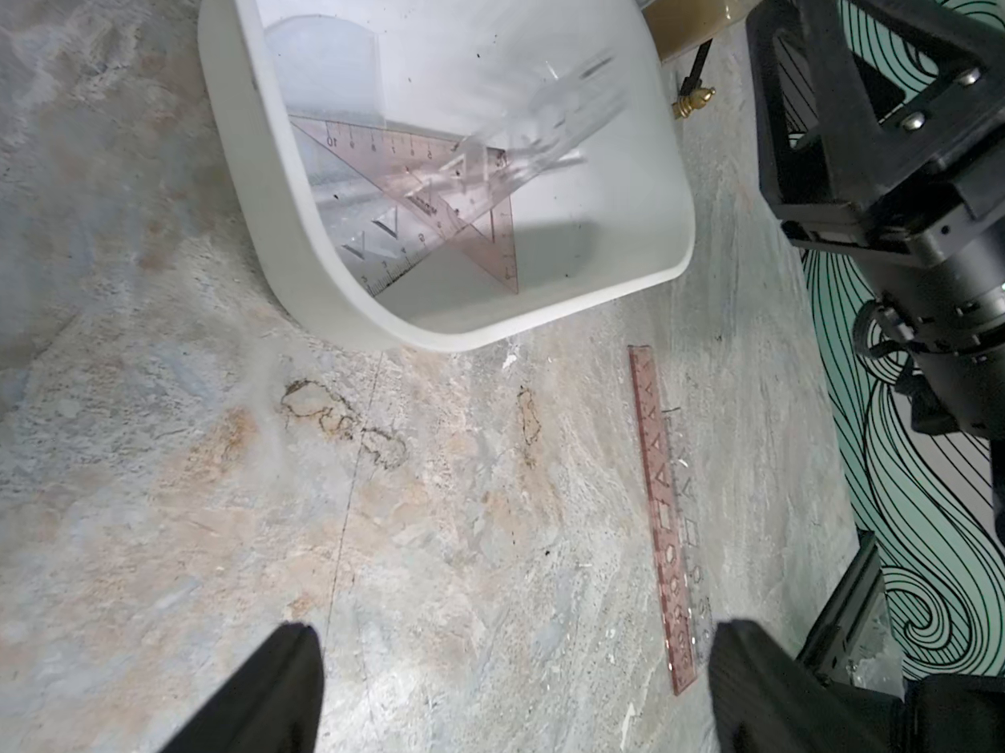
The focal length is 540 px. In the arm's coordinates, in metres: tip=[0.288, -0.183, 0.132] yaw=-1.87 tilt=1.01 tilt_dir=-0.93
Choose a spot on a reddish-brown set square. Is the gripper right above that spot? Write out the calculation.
Reddish-brown set square: at (466, 210)
Where the gripper would land: (261, 583)
Gap right in the image ≈ 0.078 m
Gap up in the image ≈ 0.159 m
Image right, in the arm's axes = (cos(yaw), sin(yaw)) = (cos(-1.87), sin(-1.87)) = (-0.295, -0.956)
Image up, in the arm's axes = (-sin(yaw), cos(yaw)) = (0.956, -0.295)
Move = gap right × image right + gap up × image up = 0.078 × (-0.295, -0.956) + 0.159 × (0.956, -0.295) = (0.129, -0.121) m
Goal = tip + move = (0.288, -0.183) + (0.129, -0.121) = (0.417, -0.304) m
Distance to move = √(0.129² + (-0.121)²) = 0.177 m
Lined up (within 0.02 m)? 0.177 ≥ 0.02, so no
